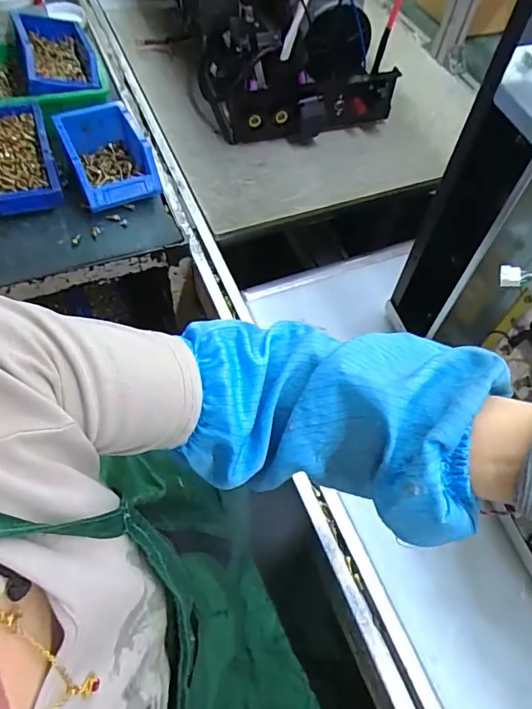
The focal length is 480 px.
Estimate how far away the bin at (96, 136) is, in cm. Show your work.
Edges: (90, 106), (128, 204)
True size ≈ 15.2 cm
Apparent size = √((128 − 90)² + (204 − 106)²) = 105 px
Depth = focal length × true size / apparent size = 480 × 15.2 / 105 = 69.5 cm
